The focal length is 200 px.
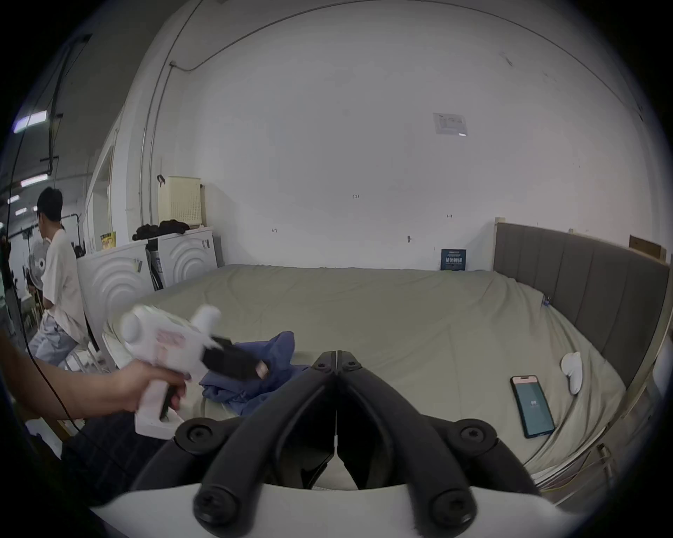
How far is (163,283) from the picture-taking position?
3.492ft

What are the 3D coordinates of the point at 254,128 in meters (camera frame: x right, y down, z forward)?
(-0.675, -1.161, 1.285)

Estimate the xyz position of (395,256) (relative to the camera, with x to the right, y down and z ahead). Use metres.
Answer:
(0.391, -0.087, 1.272)

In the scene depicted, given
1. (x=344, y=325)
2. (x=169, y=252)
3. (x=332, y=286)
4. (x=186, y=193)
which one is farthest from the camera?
(x=186, y=193)

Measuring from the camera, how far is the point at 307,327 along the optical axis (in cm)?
59.0

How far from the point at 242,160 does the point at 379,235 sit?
4.172 ft

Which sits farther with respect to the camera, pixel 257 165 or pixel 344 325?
pixel 257 165

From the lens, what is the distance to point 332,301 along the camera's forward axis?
2.514 feet

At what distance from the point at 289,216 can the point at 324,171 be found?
0.41 meters

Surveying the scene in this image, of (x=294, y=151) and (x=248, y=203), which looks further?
(x=248, y=203)

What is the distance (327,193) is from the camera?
1287mm

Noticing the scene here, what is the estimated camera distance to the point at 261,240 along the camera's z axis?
1522mm

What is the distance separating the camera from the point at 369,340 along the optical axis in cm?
50.9

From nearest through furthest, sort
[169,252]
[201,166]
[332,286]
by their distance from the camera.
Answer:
[332,286] < [169,252] < [201,166]

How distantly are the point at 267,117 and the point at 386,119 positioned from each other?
3.063ft

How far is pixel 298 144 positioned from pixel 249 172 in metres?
0.47

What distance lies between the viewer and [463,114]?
2.891ft

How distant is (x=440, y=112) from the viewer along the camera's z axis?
0.93 meters

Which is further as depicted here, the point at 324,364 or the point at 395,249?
the point at 395,249

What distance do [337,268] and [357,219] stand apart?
351 mm

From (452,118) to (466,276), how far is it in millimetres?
1039

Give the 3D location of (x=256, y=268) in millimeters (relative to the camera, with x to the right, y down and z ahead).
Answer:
(-569, -4, 1341)

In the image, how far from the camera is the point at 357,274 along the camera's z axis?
3.707 feet
